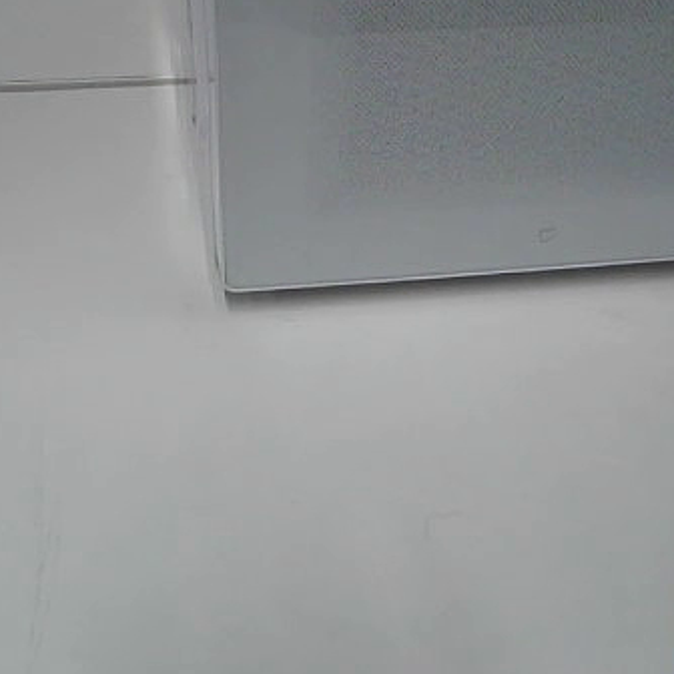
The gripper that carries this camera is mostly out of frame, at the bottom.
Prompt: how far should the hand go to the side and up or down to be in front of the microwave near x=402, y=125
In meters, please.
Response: Roughly 0.053 m right and 0.032 m up.

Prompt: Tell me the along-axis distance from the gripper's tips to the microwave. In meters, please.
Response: Roughly 0.387 m.

